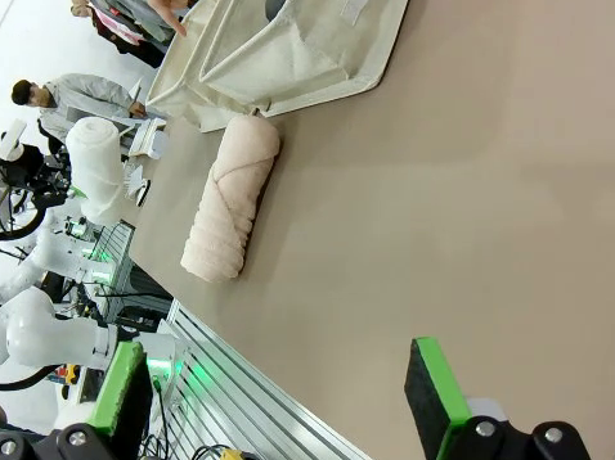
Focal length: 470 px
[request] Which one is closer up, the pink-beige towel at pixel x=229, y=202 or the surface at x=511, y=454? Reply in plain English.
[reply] the surface at x=511, y=454
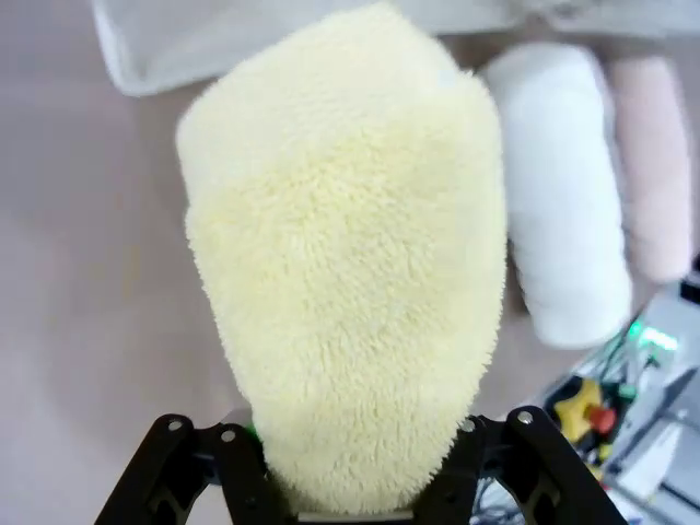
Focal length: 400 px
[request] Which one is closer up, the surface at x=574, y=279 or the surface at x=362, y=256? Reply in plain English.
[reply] the surface at x=362, y=256
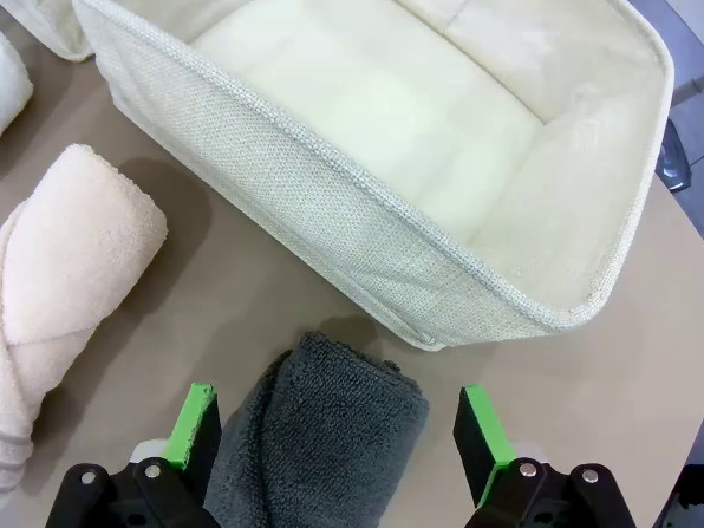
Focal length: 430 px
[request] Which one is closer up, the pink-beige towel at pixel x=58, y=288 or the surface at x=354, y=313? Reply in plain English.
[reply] the pink-beige towel at pixel x=58, y=288
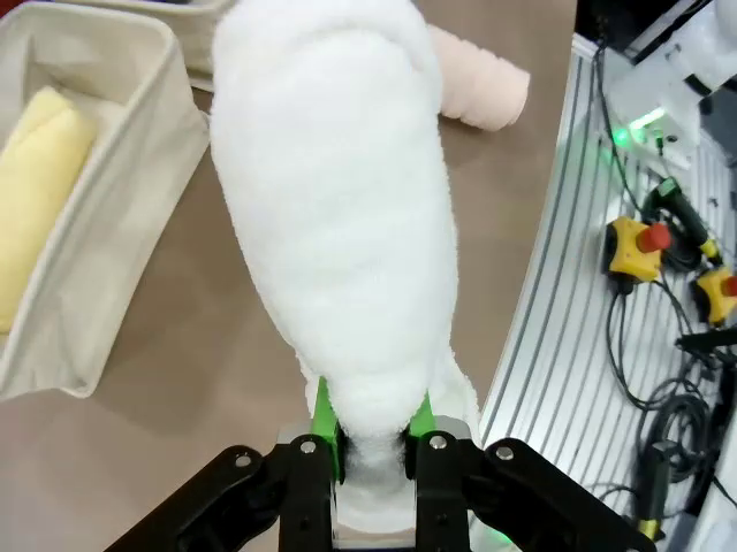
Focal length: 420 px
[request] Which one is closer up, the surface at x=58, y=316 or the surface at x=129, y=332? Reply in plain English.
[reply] the surface at x=58, y=316
